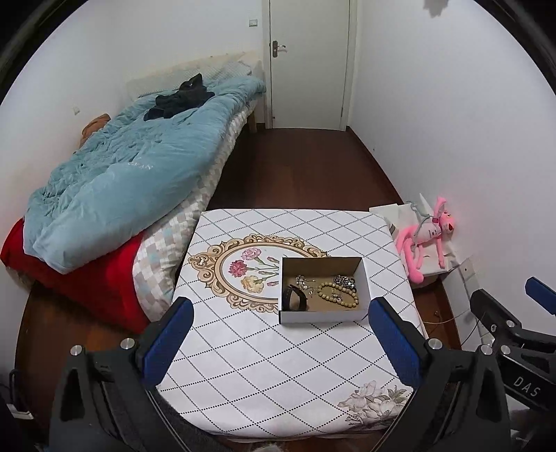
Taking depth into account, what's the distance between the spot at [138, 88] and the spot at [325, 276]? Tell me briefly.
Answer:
Around 264.1cm.
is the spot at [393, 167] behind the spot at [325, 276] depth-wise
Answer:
Yes
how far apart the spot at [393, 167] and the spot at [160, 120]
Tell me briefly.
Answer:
Straight line: 167.5cm.
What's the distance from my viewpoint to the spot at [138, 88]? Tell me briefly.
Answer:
154.4cm from the camera.
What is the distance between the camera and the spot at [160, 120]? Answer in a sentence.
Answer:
I'd say 114.1cm.
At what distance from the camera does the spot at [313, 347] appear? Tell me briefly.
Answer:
37.6cm from the camera.
